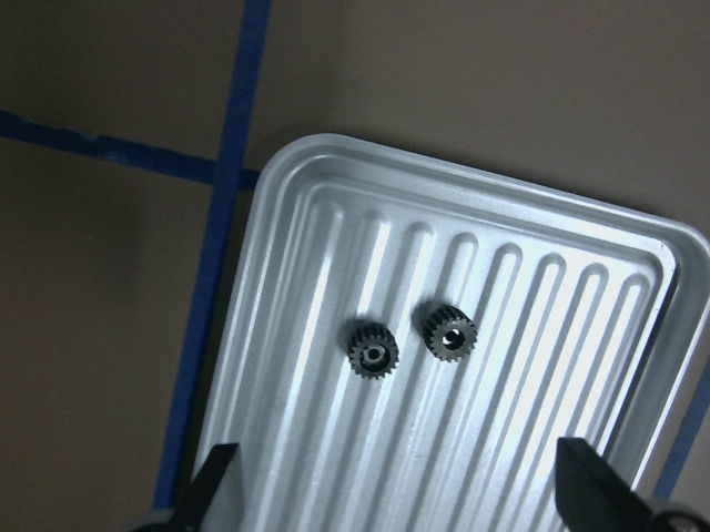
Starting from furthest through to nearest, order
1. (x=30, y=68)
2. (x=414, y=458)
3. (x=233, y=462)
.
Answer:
1. (x=414, y=458)
2. (x=30, y=68)
3. (x=233, y=462)

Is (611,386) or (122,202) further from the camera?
(611,386)

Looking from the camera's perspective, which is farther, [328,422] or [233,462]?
[328,422]

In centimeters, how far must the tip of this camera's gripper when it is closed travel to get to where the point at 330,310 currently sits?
8.4

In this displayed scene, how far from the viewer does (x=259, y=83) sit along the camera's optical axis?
0.686 ft

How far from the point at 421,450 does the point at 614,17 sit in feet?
0.689

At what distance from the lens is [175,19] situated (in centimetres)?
20.2

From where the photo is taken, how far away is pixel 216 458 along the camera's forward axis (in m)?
0.135

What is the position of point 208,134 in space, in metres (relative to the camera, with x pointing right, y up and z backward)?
(-0.061, 0.054, -0.213)

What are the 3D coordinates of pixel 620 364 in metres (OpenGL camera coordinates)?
(0.125, -0.047, -0.245)

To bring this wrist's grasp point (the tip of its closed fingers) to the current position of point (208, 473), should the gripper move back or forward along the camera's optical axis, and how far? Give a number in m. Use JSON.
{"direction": "back", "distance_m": 0.033}

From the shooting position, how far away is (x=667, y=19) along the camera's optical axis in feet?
0.698

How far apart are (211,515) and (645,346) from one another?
0.698 ft

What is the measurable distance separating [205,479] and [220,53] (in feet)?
0.525

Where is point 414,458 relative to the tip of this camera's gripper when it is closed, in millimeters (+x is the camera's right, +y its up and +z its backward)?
(16, -36, -91)

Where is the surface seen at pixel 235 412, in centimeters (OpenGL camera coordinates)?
(-5.6, -6.7, -23.6)

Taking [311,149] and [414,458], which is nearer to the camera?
[311,149]

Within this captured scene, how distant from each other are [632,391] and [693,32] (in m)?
0.163

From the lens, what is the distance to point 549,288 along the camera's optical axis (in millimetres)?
234

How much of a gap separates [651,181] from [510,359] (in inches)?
3.98

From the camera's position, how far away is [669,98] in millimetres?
220

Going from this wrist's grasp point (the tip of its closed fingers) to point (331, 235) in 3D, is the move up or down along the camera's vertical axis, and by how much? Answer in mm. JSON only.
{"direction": "up", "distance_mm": 71}

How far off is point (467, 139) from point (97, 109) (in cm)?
15.3

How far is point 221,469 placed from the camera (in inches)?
5.07

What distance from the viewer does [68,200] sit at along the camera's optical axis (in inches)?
8.48

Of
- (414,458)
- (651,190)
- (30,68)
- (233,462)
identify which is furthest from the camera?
(414,458)

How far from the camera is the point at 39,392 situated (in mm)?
234
